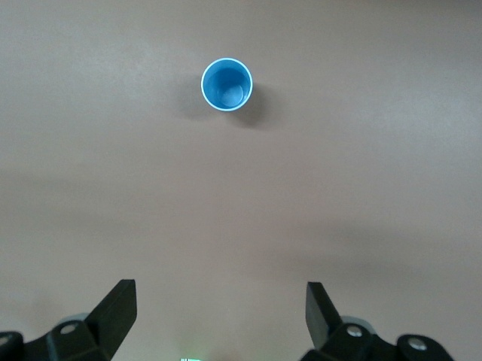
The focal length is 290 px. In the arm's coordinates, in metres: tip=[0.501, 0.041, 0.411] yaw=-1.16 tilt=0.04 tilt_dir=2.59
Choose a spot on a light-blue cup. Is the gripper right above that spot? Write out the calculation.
Light-blue cup: pixel (227, 82)
Where the gripper would land: (242, 183)
Gap right in the picture: about -0.027 m
Gap up in the picture: about 0.188 m
Picture right, in the arm's axes = (cos(yaw), sin(yaw)) = (cos(-1.16), sin(-1.16)) = (0.399, -0.917)
Picture up, in the arm's axes = (-sin(yaw), cos(yaw)) = (0.917, 0.399)
Move = gap right * picture right + gap up * picture up = -0.027 * (0.399, -0.917) + 0.188 * (0.917, 0.399) = (0.162, 0.100) m
Goal = tip + move = (0.501, 0.041) + (0.162, 0.100) = (0.663, 0.141) m
Length of the move = sqrt(0.162^2 + 0.100^2) = 0.190 m
Lined up (within 0.02 m)? 0.190 >= 0.02, so no
